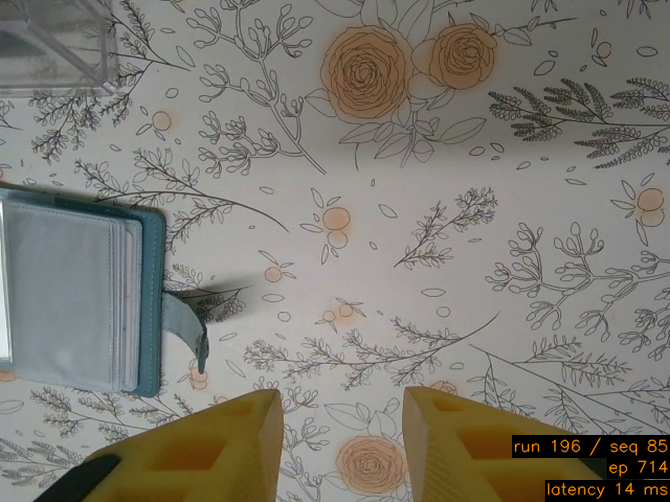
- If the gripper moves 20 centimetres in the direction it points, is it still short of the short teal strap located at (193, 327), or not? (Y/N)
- N
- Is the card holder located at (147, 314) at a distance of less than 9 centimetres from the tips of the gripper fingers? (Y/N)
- N
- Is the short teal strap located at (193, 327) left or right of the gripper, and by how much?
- left by 7.2 centimetres
